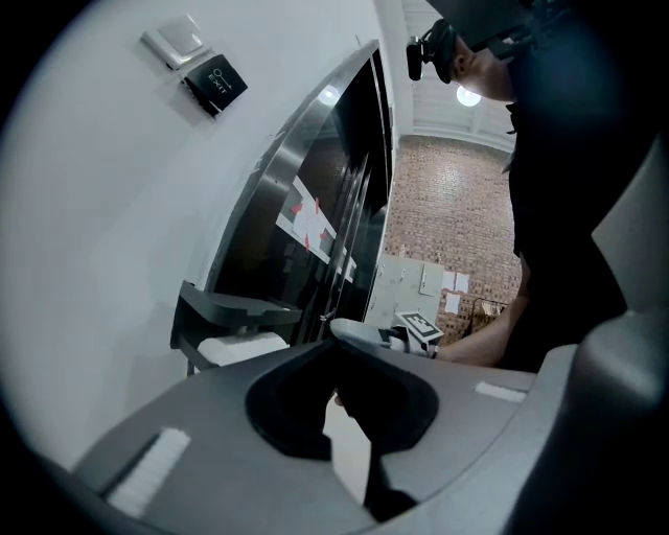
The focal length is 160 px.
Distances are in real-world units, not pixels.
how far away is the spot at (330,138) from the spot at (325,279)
57.6 centimeters.
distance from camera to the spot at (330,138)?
51.3 centimeters.
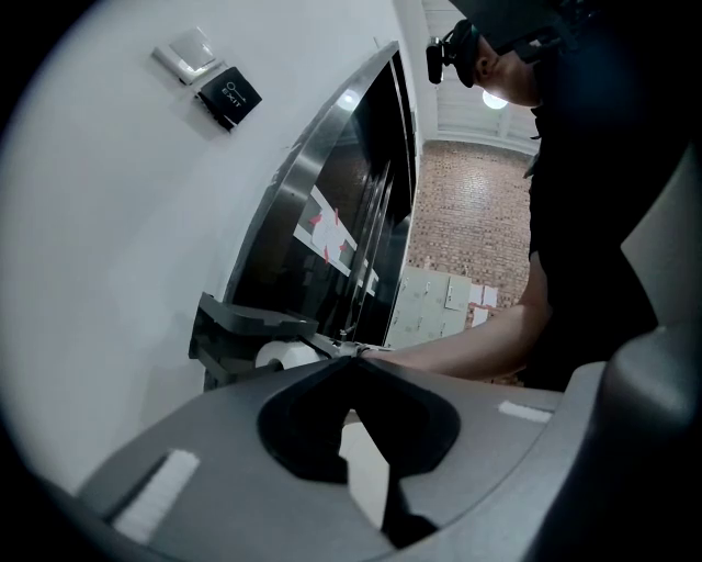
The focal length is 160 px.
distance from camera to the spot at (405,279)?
216.8 centimeters.
